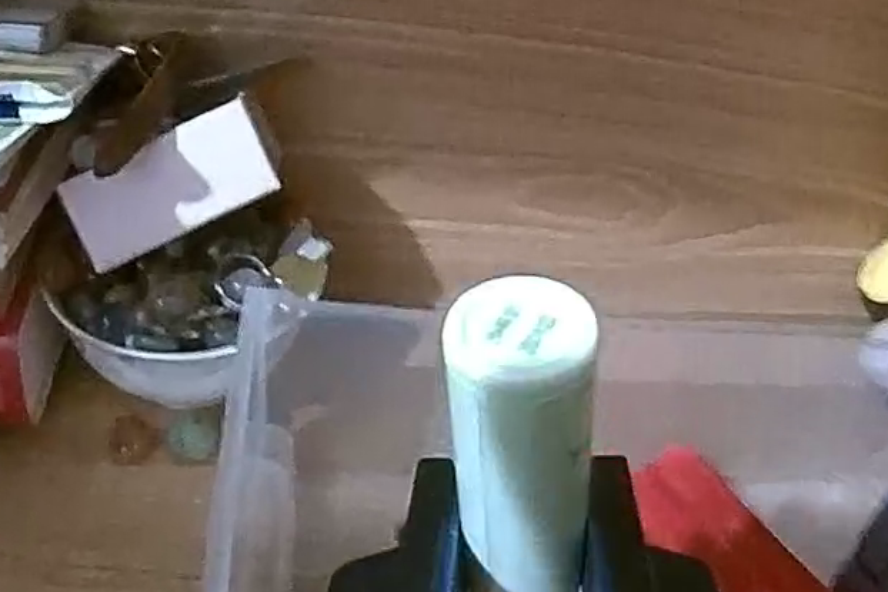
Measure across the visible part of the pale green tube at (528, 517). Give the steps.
Real size ~ 1.5 cm
Endpoints: (458, 517), (587, 517)
Apparent size = 587 - 458 = 129 px
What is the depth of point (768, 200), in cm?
41.7
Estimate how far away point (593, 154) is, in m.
0.385
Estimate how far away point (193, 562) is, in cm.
26.7
